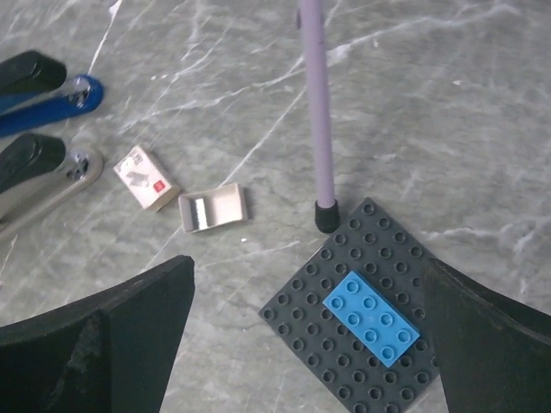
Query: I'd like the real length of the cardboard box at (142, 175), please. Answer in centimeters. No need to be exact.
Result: About 5 cm, I think.
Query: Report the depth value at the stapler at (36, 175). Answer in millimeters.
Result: Roughly 316 mm.
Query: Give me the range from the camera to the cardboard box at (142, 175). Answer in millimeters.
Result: I'd estimate 332 mm.
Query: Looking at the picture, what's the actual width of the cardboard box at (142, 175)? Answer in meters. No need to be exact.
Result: My estimate is 0.03 m.
